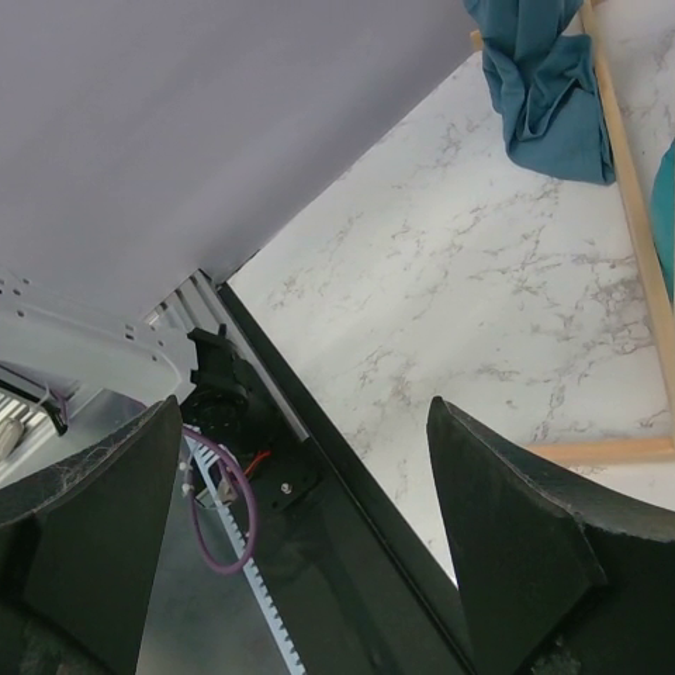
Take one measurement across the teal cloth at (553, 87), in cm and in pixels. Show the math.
True size: about 11.3 cm
Opposite edges: (492, 102), (595, 78)
Apparent size = sqrt((595 - 492)^2 + (102 - 78)^2) = 106 px
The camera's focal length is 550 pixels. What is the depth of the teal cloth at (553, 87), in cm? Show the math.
Depth = focal length * true size / apparent size = 550 * 11.3 / 106 = 58.6 cm
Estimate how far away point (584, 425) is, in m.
0.450
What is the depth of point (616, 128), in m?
0.527
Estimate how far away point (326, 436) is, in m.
0.571
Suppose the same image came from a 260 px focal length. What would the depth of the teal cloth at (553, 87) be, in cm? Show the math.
Depth = focal length * true size / apparent size = 260 * 11.3 / 106 = 27.7 cm
